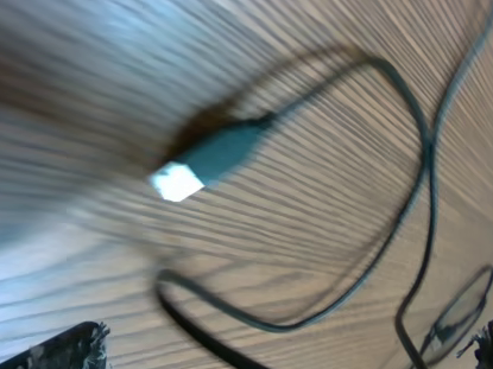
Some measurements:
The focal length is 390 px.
Only counting the approach direction, the plug is forward of the fingertip plane by 6.2cm.
In the wrist view, the vertical jog that puts the tool tip in line with the plug is 2.6cm up.
